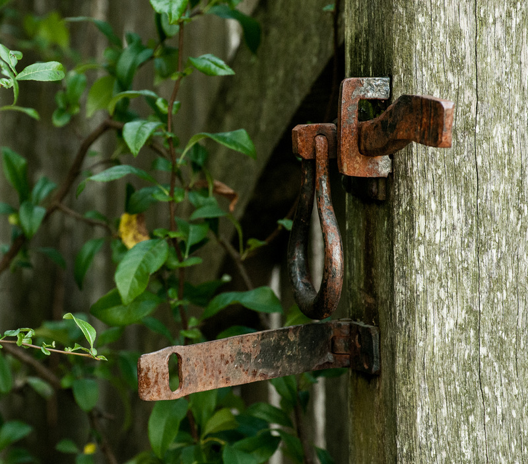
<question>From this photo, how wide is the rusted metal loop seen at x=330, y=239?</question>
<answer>2.4 centimetres</answer>
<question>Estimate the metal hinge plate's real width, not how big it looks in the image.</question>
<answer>2.3 centimetres</answer>
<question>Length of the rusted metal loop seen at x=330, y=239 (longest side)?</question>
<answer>8.5 centimetres</answer>
